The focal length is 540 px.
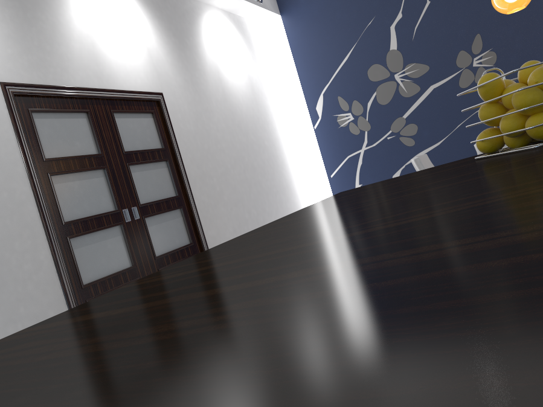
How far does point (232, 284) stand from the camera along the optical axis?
41 centimetres

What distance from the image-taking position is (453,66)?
668 centimetres

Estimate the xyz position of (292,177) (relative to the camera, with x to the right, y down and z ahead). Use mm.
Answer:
(285, -347, 7236)

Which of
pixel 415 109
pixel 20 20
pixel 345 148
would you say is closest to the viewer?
pixel 20 20

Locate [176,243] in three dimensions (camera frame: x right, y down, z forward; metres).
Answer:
(-0.83, 0.35, 4.70)

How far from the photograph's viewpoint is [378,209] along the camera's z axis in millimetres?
667

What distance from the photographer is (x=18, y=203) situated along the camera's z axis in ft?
10.9

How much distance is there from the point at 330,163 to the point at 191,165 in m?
2.88

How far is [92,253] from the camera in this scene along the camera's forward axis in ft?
12.5

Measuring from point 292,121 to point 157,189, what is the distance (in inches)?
139

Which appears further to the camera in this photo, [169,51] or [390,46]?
[390,46]

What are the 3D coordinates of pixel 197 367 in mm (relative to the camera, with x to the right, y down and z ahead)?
(-31, 69, 225)

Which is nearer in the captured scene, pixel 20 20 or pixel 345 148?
pixel 20 20

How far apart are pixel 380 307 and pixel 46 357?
22 cm

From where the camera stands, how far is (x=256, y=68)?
7.06 metres

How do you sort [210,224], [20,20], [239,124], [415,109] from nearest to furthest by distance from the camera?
[20,20] < [210,224] < [239,124] < [415,109]

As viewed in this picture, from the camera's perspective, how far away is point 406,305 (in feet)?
0.75

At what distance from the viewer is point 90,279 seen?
3726 mm

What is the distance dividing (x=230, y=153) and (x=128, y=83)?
5.19 feet

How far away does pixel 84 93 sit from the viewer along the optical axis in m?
4.07

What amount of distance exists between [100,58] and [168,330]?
4.42 m

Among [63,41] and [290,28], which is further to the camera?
[290,28]

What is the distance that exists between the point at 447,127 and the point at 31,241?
17.2ft
